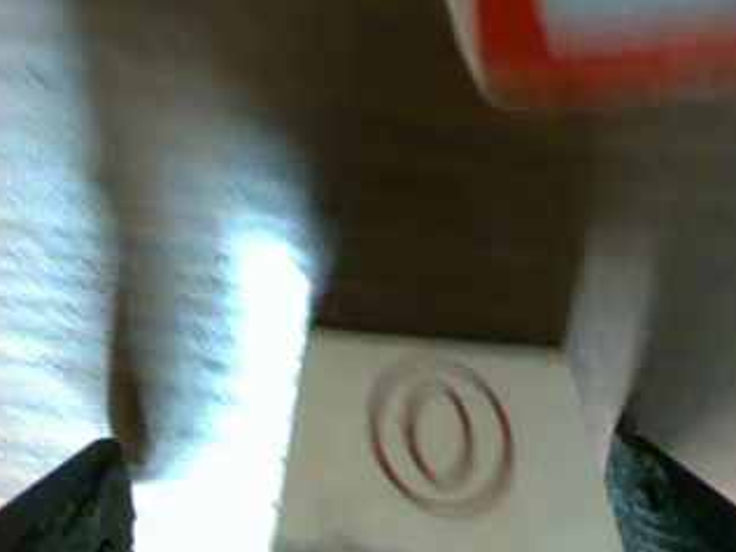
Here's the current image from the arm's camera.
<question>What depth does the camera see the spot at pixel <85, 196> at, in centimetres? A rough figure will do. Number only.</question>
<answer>8</answer>
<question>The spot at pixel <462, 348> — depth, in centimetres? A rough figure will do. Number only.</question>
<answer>9</answer>
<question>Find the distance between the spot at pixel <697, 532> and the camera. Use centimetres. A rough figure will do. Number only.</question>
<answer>7</answer>
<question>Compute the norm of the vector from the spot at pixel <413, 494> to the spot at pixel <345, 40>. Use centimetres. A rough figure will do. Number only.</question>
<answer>4</answer>
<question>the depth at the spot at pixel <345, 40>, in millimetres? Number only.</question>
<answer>69</answer>
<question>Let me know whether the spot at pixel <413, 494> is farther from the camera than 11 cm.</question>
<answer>No.</answer>
